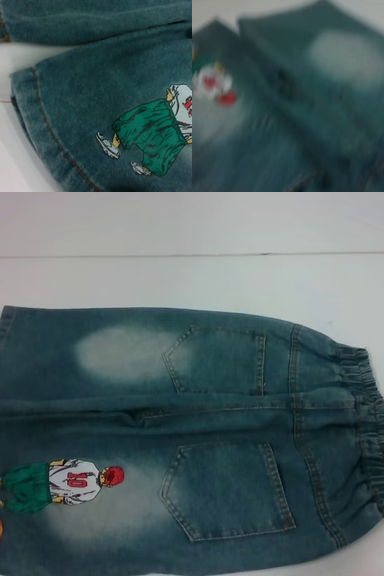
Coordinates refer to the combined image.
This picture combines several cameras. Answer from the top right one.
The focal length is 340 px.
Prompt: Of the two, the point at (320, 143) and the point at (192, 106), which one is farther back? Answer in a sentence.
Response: The point at (192, 106) sits farther back.

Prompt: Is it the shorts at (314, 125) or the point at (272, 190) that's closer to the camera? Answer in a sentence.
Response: The point at (272, 190) is in front.

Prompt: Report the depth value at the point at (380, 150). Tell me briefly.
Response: About 35.2 centimeters from the camera.

